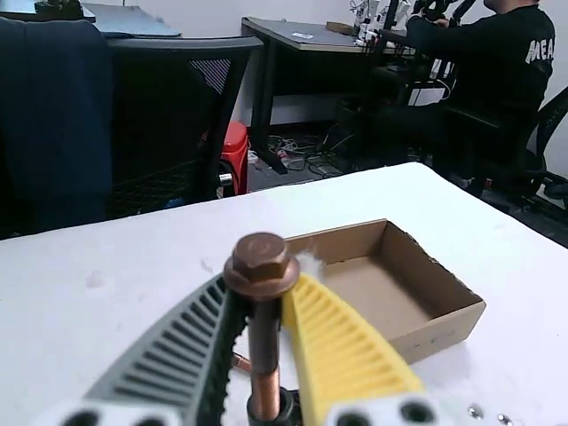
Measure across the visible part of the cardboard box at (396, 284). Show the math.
Actual size ≈ 15.9 cm
Endpoints: (336, 228), (457, 342)
Size in pixels = √((457 - 336)² + (342 - 228)²) = 166 px
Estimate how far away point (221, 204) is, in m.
0.55
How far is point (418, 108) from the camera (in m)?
1.83
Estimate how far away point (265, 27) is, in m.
2.09
